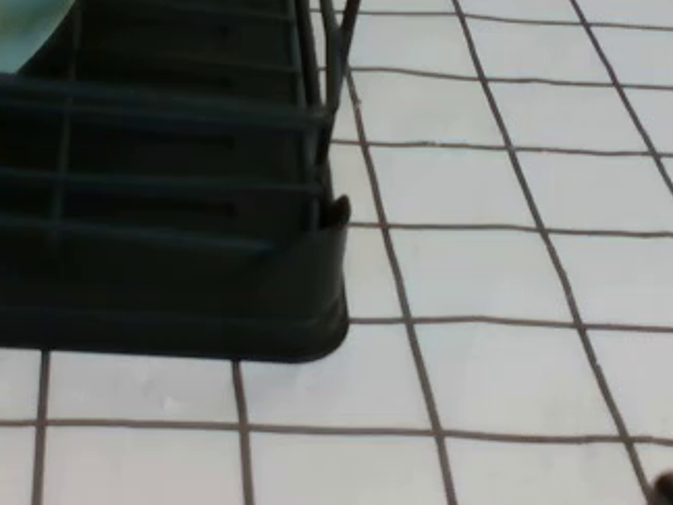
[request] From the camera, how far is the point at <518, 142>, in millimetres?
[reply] 496 mm
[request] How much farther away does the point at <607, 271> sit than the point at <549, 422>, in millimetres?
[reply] 61 mm
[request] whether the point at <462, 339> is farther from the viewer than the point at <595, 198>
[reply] Nope
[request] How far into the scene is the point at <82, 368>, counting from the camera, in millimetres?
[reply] 359 mm
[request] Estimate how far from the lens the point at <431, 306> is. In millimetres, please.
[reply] 414 mm
